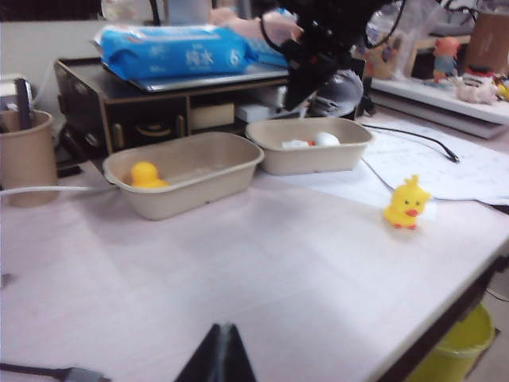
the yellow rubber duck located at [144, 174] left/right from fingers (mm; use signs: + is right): -127
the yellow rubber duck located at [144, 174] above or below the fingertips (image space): above
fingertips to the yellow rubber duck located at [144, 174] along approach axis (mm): 304
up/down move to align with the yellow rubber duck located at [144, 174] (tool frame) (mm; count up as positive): -103
